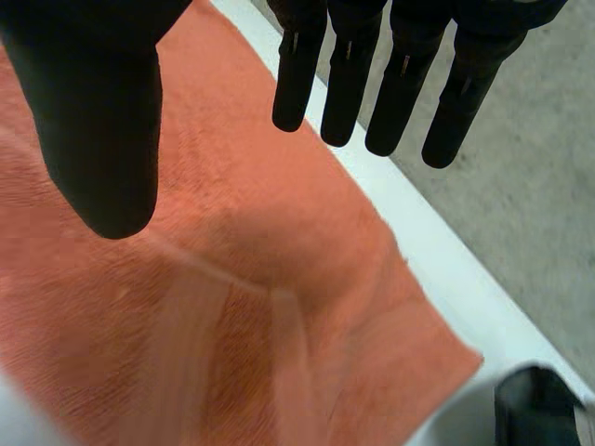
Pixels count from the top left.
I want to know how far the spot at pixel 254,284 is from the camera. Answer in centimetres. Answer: 22.0
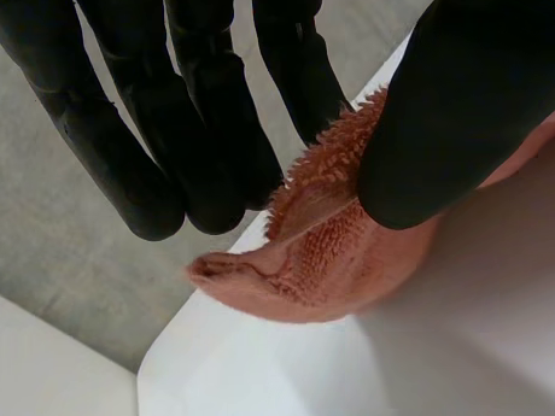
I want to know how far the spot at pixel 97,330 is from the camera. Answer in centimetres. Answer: 63.9
